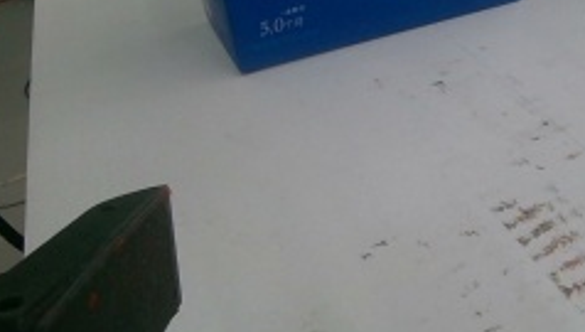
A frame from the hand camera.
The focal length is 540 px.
So how far away from us is point column 389, row 188 in this picture? Roughly 210 millimetres
camera to point column 261, row 15 distance pls Roughly 267 millimetres
I want to know how far point column 261, row 15 is from point column 188, row 87. Roughly 58 millimetres
Depth of point column 337, row 55 from the viewer? Roughly 288 millimetres
Depth to point column 315, row 38, please. Roughly 284 millimetres
Between point column 89, row 84 and point column 455, row 75, what's the distance? Roughly 200 millimetres
Compute the depth of point column 188, row 87 in camera coordinates. Roughly 295 millimetres
Is point column 455, row 75 more remote from the camera than point column 89, row 84? True or false? False
